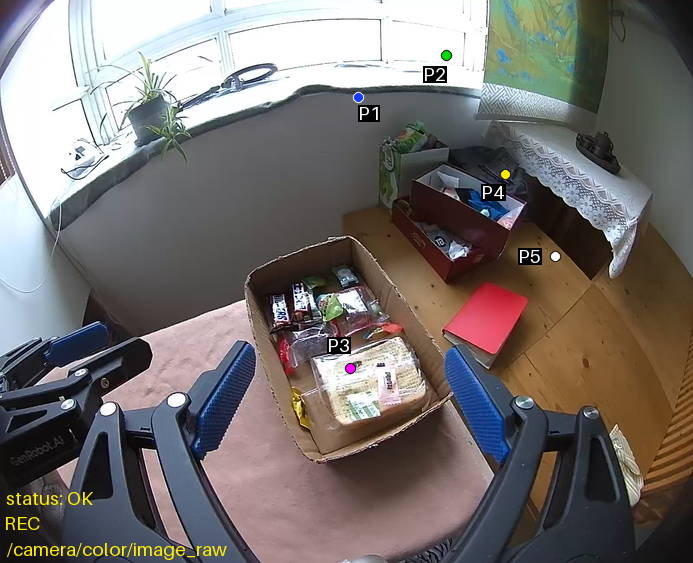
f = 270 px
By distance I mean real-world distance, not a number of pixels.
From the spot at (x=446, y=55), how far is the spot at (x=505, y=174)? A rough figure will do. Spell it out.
one hundred twenty-five centimetres
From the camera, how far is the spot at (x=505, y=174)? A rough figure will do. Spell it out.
seventy-seven centimetres
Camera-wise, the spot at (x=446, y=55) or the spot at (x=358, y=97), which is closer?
the spot at (x=358, y=97)
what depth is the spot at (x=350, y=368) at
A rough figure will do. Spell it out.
twenty-eight centimetres
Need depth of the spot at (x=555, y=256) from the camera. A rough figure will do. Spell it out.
seventy-five centimetres
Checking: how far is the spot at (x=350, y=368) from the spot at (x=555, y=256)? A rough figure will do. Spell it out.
ninety centimetres
